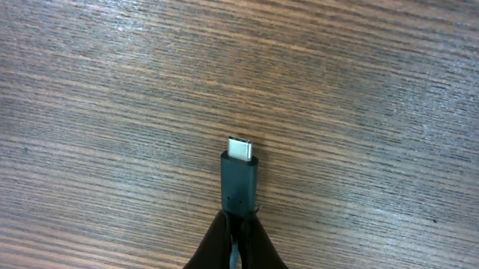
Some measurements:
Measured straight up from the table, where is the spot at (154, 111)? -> 0.0 centimeters
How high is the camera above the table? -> 7.5 centimeters
